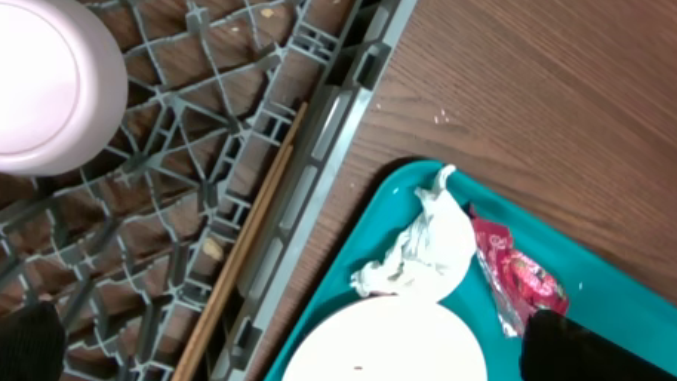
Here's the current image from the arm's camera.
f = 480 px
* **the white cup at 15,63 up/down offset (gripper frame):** 0.005 m up
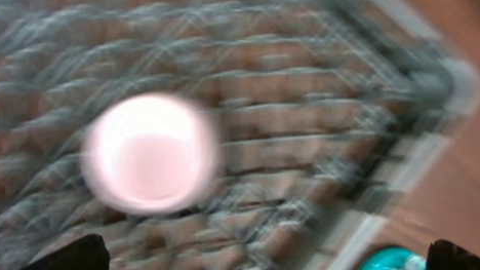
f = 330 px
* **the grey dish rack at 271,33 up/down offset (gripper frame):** 0.010 m up
